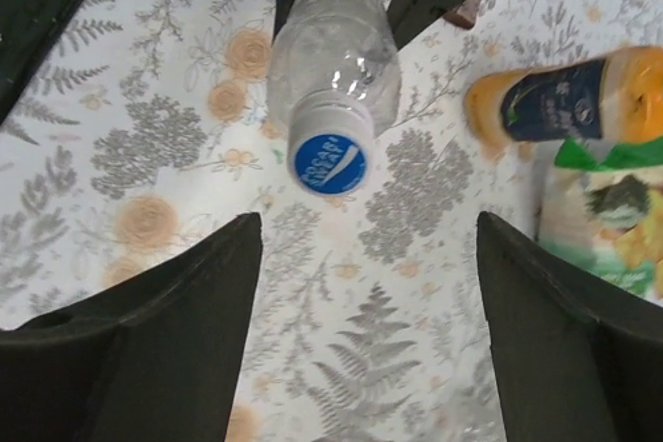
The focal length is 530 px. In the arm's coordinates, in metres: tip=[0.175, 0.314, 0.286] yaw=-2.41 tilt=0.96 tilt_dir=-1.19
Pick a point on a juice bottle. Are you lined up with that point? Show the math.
Juice bottle: at (631, 95)
Spot straight below the gripper: (212, 186)
Error right in the image ≈ 0.225 m
Error up in the image ≈ 0.062 m
Image right, in the arm's axes = (cos(yaw), sin(yaw)) = (cos(-2.41), sin(-2.41)) = (-0.744, -0.668)
Image up, in the arm's axes = (-sin(yaw), cos(yaw)) = (0.668, -0.744)
Move = error right × image right + error up × image up = 0.225 × (-0.744, -0.668) + 0.062 × (0.668, -0.744) = (-0.126, -0.196) m
Goal = tip + move = (0.175, 0.314) + (-0.126, -0.196) = (0.049, 0.118) m
Distance to move = √((-0.126)² + (-0.196)²) = 0.233 m
Lined up (within 0.02 m)? 0.233 ≥ 0.02, so no
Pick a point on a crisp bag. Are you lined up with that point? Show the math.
Crisp bag: at (610, 212)
Spot straight below the gripper: (212, 186)
Error right in the image ≈ 0.303 m
Error up in the image ≈ -0.022 m
Image right, in the arm's axes = (cos(yaw), sin(yaw)) = (cos(-2.41), sin(-2.41)) = (-0.744, -0.668)
Image up, in the arm's axes = (-sin(yaw), cos(yaw)) = (0.668, -0.744)
Move = error right × image right + error up × image up = 0.303 × (-0.744, -0.668) + (-0.022) × (0.668, -0.744) = (-0.240, -0.186) m
Goal = tip + move = (0.175, 0.314) + (-0.240, -0.186) = (-0.065, 0.128) m
Distance to move = √((-0.240)² + (-0.186)²) = 0.304 m
Lined up (within 0.02 m)? 0.304 ≥ 0.02, so no
